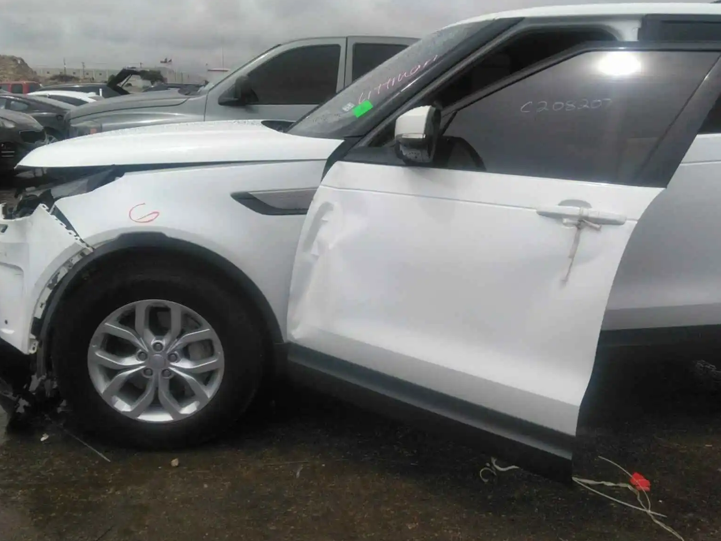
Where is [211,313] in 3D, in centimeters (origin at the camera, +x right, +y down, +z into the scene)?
(-59, 17, 272)

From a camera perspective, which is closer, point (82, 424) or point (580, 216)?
point (580, 216)

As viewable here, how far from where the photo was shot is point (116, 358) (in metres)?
2.80

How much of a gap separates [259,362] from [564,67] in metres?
1.62

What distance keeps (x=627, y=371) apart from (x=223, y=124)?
262cm

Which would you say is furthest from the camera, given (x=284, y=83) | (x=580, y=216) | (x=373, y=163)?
(x=284, y=83)

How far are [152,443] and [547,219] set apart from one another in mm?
1831

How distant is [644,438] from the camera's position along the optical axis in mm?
3121

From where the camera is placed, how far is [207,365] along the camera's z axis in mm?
2771

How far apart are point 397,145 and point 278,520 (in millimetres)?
1437

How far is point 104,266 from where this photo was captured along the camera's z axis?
2.71 metres

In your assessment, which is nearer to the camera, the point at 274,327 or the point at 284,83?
the point at 274,327

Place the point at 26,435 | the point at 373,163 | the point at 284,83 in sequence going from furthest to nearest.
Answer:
the point at 284,83, the point at 26,435, the point at 373,163

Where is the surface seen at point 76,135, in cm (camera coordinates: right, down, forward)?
(-299, -142, 725)

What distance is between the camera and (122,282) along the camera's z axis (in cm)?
270

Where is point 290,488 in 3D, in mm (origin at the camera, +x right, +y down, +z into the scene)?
(-273, 849, 2680)

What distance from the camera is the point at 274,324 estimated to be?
2747 mm

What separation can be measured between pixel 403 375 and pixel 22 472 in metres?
1.60

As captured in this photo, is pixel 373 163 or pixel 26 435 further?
pixel 26 435

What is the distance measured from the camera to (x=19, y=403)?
3077 millimetres

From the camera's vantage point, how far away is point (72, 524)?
2.46m

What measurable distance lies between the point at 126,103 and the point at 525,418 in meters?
6.19

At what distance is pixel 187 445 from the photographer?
114 inches
